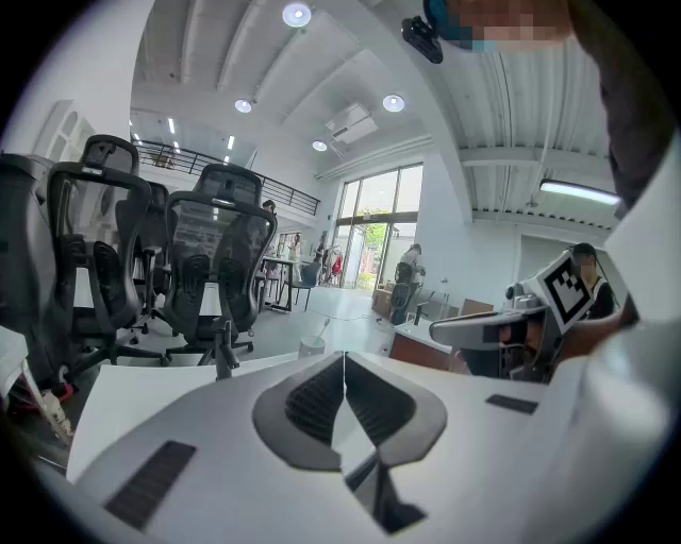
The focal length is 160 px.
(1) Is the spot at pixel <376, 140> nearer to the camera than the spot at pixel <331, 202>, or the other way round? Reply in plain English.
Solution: The spot at pixel <376, 140> is closest.
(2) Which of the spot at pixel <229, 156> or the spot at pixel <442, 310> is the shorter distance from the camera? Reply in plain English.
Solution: The spot at pixel <442, 310> is closer.
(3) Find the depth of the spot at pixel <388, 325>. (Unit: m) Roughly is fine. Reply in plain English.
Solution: I'd say 2.7 metres.
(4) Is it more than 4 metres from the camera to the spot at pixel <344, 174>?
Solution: Yes
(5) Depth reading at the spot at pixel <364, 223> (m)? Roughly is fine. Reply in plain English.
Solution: 5.1 metres from the camera.
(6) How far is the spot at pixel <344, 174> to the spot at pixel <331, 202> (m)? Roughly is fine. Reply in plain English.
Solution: About 1.2 metres.
